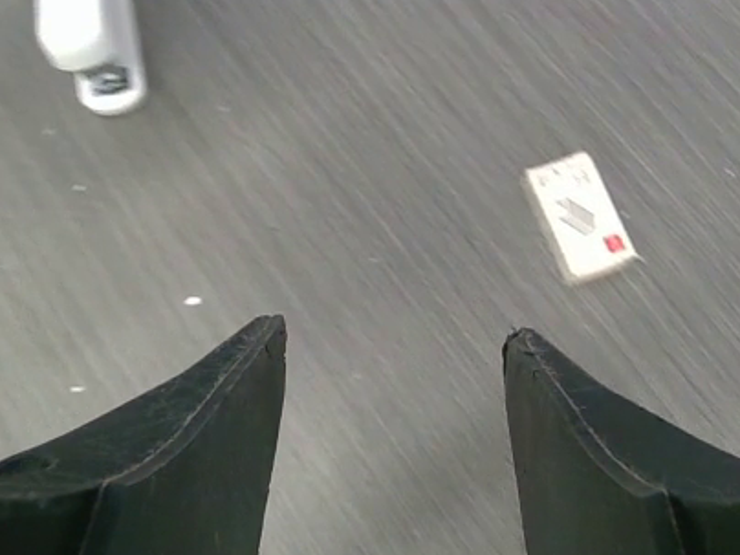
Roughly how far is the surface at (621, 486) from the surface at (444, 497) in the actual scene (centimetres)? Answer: Close to 24.7 cm.
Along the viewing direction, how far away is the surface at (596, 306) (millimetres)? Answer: Close to 321 mm.
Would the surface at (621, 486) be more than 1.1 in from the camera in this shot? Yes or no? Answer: yes
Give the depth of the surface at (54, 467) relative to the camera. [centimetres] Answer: Estimated at 7.6 cm.
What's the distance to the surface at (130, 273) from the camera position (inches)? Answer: Somewhere near 13.1 in.
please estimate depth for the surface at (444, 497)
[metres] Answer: 0.304 m.
